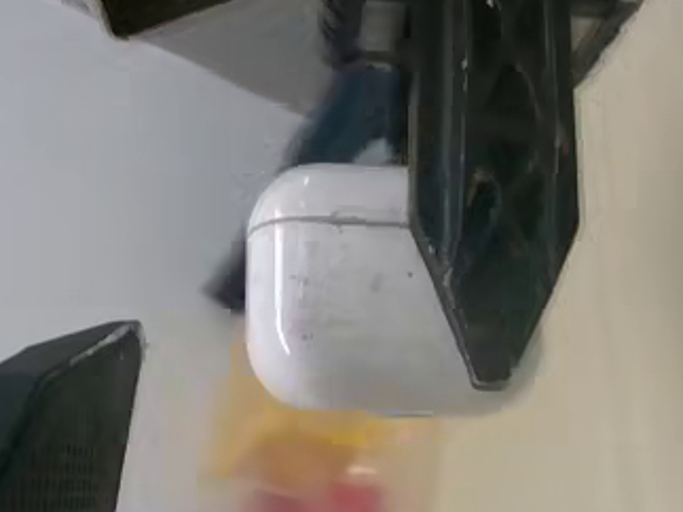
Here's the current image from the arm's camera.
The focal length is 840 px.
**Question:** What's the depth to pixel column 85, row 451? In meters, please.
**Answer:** 0.081 m

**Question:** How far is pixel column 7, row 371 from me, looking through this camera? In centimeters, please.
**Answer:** 7.8 cm

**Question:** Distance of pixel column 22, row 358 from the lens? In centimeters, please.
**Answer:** 8.5 cm

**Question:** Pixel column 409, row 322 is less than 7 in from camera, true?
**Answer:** yes

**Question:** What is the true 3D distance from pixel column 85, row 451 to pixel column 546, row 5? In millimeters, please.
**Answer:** 99 mm

